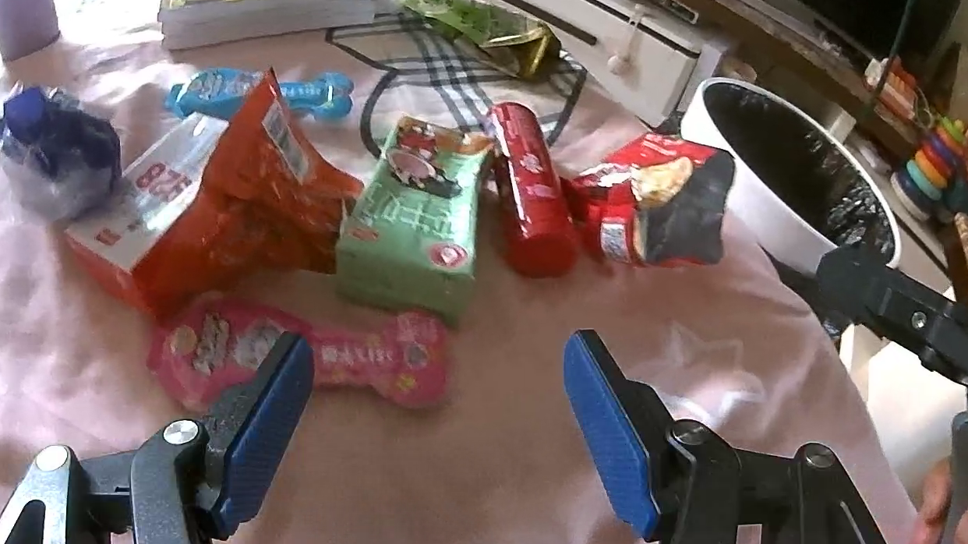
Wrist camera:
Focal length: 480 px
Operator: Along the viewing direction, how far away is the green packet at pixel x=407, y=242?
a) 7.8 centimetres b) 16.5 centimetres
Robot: b) 16.5 centimetres
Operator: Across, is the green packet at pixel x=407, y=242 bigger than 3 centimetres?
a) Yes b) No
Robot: a) Yes
